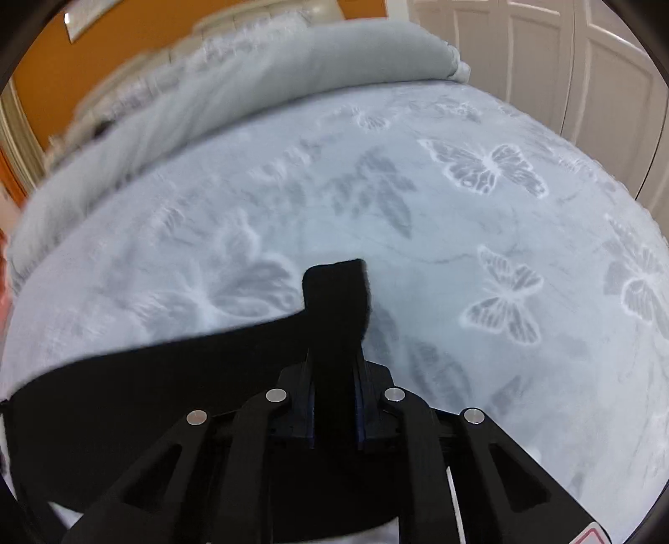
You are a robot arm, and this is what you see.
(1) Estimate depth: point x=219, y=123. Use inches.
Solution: The depth is 16.3 in.
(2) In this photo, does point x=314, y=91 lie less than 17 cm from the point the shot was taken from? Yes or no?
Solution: No
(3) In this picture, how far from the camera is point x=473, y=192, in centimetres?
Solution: Maybe 19.2 cm.
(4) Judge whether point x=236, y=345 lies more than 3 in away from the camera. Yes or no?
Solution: Yes
